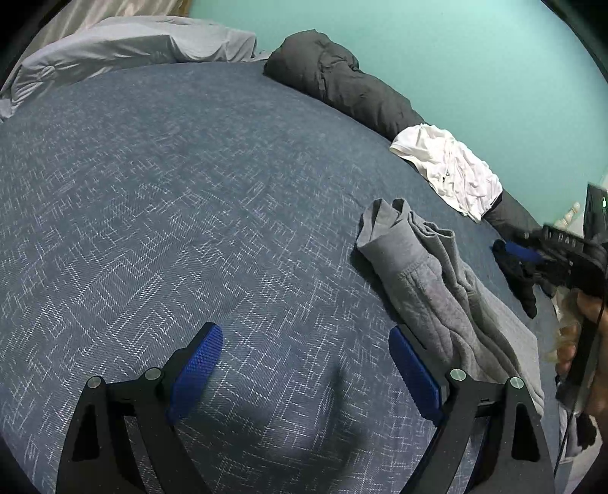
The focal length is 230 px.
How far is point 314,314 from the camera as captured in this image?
0.178 metres

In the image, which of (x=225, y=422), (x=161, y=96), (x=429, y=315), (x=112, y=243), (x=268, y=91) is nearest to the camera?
(x=225, y=422)

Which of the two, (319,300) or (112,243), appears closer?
(112,243)

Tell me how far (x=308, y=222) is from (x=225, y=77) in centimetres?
57.7

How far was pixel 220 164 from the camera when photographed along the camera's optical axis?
0.752ft

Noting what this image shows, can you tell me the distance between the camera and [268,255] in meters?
0.190

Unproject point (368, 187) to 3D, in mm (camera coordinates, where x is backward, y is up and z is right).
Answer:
(-365, 118, 105)

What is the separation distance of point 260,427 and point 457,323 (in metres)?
0.193

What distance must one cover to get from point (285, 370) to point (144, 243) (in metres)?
0.132

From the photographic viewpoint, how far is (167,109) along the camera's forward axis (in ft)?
0.839

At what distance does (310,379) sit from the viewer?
5.70 inches

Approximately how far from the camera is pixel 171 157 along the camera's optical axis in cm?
19.9

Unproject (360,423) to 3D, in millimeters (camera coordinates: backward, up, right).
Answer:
(-140, -124, 42)

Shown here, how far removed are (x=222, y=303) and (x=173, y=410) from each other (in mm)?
96

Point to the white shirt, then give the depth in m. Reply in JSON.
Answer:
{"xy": [452, 171], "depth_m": 0.634}

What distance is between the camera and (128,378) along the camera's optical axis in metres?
0.086

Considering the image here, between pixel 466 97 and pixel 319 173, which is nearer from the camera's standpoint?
pixel 319 173

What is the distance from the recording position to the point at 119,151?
167 millimetres
